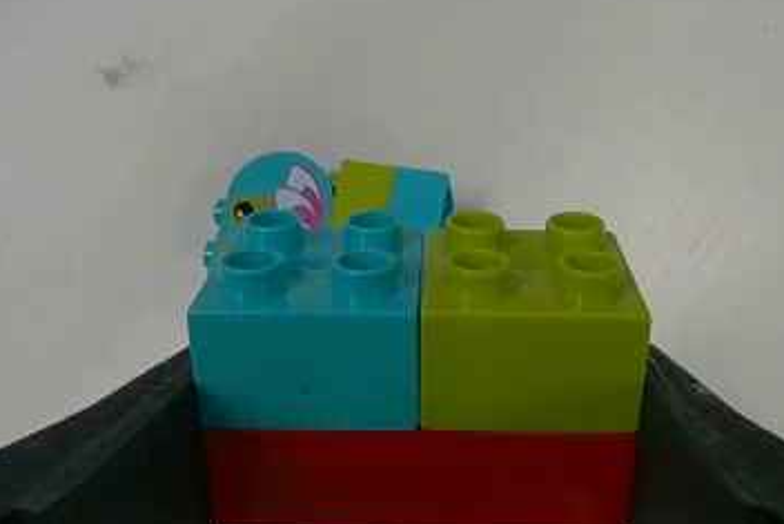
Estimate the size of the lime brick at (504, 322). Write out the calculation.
Real size: about 3.1 cm
Edges: (422, 322), (649, 322)
Size in pixels = 649 - 422 = 227 px
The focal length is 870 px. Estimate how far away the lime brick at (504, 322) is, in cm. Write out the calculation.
Distance from the camera = focal length * real size / size in pixels = 870 * 3.1 / 227 = 11.9 cm
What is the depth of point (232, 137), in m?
0.344
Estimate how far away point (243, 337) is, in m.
0.117
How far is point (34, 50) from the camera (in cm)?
36.1
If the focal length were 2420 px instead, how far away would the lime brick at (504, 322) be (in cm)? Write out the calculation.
Distance from the camera = focal length * real size / size in pixels = 2420 * 3.1 / 227 = 33.0 cm
